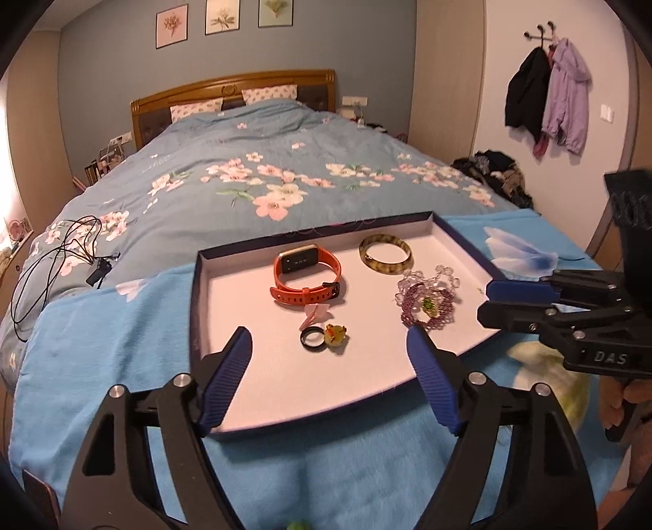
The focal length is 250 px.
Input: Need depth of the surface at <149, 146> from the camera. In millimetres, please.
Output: 1168 mm.
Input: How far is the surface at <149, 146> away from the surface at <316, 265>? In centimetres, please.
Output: 163 cm.
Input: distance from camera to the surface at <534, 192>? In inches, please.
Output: 47 in.
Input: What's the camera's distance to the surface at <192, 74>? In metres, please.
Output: 1.41 m.
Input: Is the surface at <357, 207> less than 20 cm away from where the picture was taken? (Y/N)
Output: N.
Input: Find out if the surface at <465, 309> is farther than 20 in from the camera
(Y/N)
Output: N.
